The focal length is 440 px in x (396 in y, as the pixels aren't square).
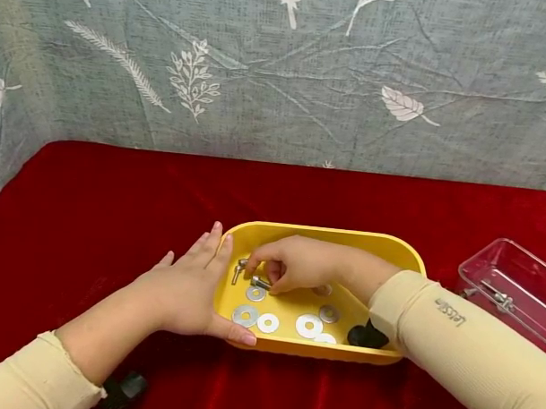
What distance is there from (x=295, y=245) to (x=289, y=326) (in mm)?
104

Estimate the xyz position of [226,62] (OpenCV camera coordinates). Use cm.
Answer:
(-6.4, -21.6, 58.9)

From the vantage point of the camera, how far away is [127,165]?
28.61 inches

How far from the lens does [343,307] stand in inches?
21.95

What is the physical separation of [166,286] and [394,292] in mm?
218

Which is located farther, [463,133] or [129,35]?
[463,133]

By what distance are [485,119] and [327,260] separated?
354mm

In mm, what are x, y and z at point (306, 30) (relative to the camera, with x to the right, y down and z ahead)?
(43, -246, 542)

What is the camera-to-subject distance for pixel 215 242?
528mm

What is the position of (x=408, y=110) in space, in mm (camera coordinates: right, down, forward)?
(198, -152, 628)

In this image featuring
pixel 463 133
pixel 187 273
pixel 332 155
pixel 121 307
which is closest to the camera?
pixel 121 307

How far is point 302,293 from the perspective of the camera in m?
0.567

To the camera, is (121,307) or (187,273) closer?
(121,307)

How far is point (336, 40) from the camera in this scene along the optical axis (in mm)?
551

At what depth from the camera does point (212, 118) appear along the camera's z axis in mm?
672

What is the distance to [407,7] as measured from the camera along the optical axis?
509 millimetres

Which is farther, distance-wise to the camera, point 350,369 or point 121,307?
point 350,369

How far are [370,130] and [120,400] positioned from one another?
19.51 inches

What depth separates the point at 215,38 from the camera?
562mm

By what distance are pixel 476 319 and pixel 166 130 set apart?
1.750 ft

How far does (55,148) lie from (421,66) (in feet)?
1.954

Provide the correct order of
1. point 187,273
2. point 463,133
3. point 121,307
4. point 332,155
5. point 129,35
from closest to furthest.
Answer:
point 121,307 < point 187,273 < point 129,35 < point 463,133 < point 332,155

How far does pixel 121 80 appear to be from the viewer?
64.3 centimetres
